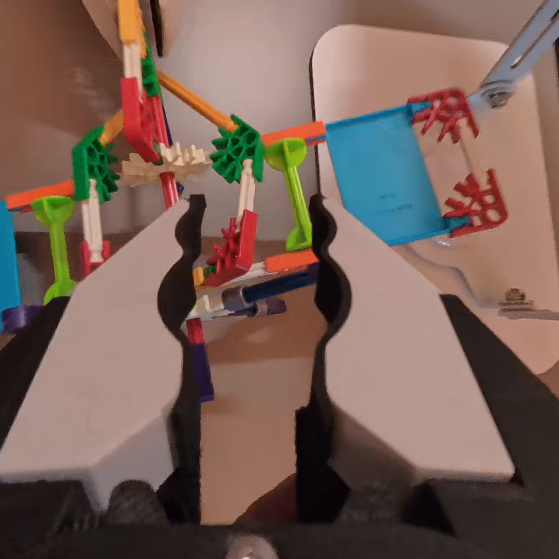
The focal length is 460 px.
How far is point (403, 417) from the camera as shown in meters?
0.072

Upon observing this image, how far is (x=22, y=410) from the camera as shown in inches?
2.73

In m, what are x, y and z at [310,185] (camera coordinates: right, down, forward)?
(0.018, -0.057, 0.275)

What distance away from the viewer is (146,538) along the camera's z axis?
5.3 centimetres

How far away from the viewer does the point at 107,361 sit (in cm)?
7.8

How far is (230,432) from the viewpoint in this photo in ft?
0.827

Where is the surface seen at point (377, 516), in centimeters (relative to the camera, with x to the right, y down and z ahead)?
(1.2, 2.9, 6.0)

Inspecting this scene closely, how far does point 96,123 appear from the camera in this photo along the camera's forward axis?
23.8cm

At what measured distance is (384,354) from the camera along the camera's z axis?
8.2 cm

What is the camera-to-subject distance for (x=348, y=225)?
11.7 cm

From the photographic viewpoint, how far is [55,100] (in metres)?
0.233
